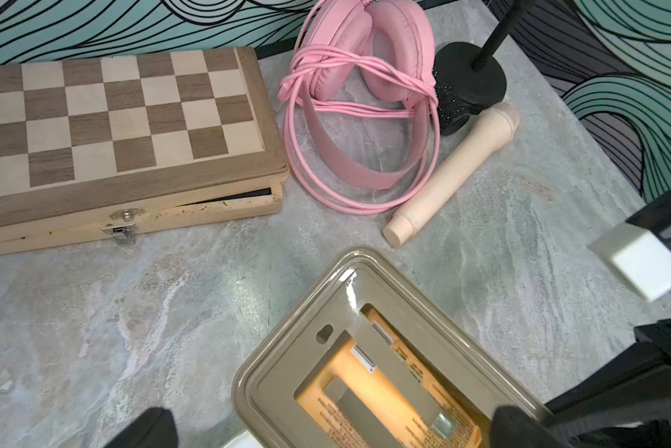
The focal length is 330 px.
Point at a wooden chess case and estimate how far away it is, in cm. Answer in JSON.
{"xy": [86, 124], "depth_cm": 28.1}
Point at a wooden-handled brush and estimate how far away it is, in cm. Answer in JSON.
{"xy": [453, 170], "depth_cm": 36.8}
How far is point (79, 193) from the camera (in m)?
0.26
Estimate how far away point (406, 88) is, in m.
0.36
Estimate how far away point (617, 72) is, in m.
0.48
